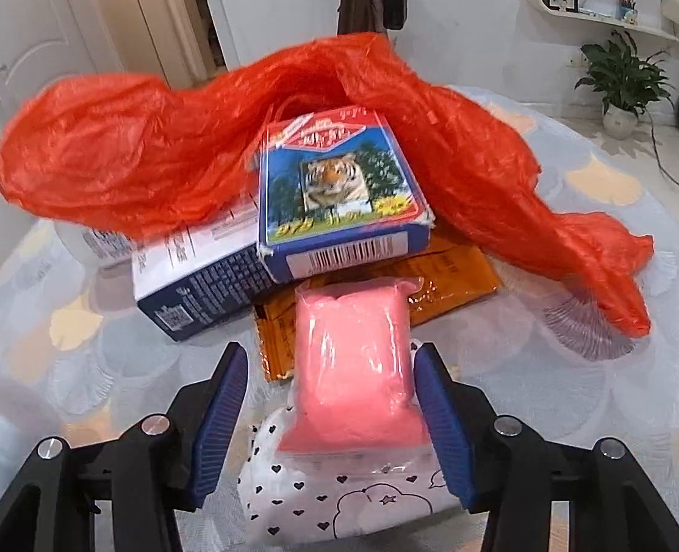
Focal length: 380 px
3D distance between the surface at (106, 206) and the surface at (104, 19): 2.523 m
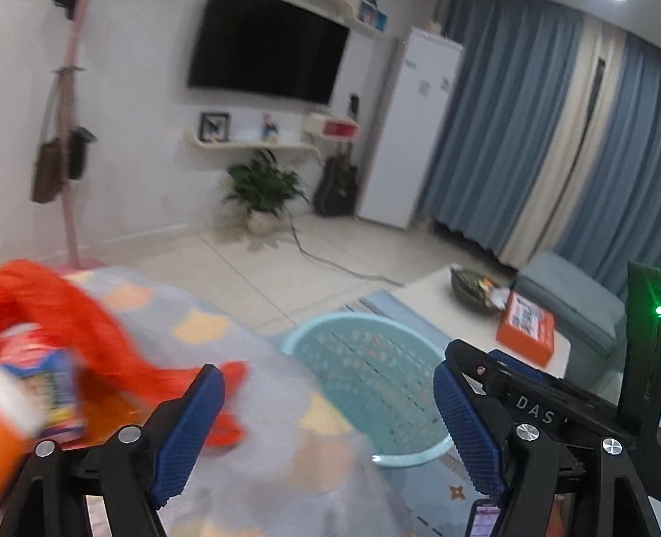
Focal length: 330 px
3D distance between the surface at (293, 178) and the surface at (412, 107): 1.179 m
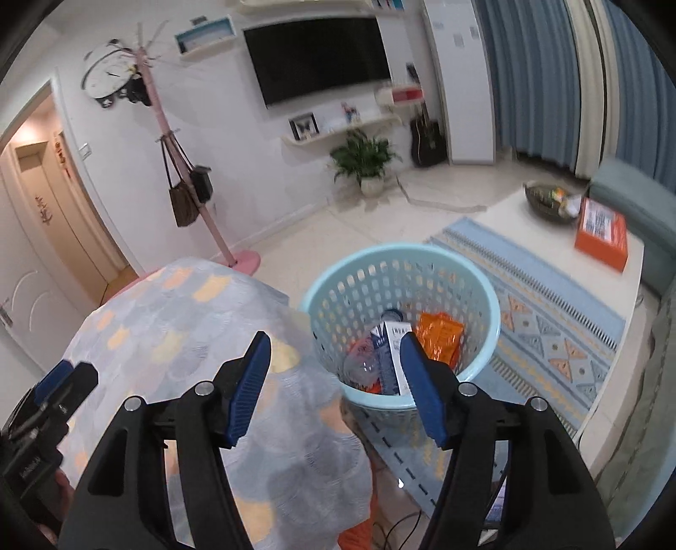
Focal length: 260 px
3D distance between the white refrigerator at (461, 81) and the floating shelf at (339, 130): 1.282 m
